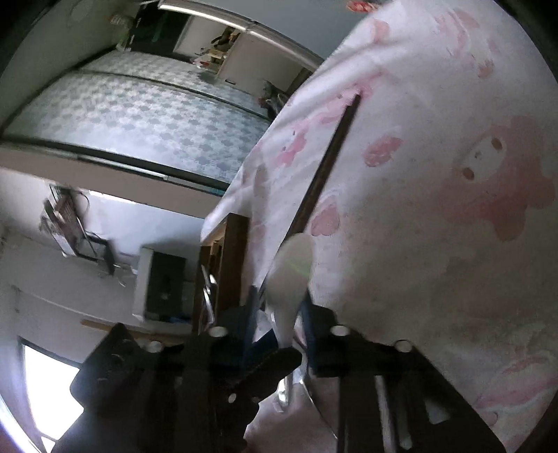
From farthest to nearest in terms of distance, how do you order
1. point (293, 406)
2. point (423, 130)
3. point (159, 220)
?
1. point (159, 220)
2. point (293, 406)
3. point (423, 130)

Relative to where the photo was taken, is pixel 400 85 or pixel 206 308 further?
pixel 206 308

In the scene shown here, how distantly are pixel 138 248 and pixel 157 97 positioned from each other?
1026 mm

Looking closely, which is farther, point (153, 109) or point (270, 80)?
point (270, 80)

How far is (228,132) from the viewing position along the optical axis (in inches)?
49.36

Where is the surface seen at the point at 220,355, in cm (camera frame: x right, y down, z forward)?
(-2.3, 4.8, 7.3)

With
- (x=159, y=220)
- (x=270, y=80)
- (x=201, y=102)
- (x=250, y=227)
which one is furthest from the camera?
(x=270, y=80)

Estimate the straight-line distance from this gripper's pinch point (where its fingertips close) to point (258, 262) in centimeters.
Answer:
10.4

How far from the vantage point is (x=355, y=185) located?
13.2 cm

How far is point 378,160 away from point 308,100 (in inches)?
5.82

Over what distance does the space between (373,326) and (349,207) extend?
76mm

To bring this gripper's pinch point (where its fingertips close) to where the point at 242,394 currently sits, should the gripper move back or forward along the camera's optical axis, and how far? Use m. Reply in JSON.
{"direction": "back", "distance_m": 0.029}

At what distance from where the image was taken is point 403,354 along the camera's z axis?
0.07 meters

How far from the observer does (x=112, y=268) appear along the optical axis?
1024mm

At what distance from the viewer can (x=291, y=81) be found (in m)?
1.62

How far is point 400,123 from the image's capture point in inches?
4.11

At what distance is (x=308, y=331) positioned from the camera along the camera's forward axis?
0.292 feet

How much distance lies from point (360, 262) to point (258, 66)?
2.04 m

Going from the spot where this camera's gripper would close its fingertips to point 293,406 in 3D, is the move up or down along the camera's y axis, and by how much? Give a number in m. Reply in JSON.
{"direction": "down", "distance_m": 0.097}

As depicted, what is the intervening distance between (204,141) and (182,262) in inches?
27.42

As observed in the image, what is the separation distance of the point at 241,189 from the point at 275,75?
1.86 meters

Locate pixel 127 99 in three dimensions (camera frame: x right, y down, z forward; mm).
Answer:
(-979, -880, 914)

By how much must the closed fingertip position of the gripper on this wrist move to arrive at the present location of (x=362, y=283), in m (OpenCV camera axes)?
(0.046, -0.009, -0.017)

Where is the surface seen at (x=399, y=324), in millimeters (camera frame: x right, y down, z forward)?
(59, 43, 85)

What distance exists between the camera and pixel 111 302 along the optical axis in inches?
40.01

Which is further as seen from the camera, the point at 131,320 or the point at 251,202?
the point at 131,320

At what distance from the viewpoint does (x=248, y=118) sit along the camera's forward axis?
4.839ft
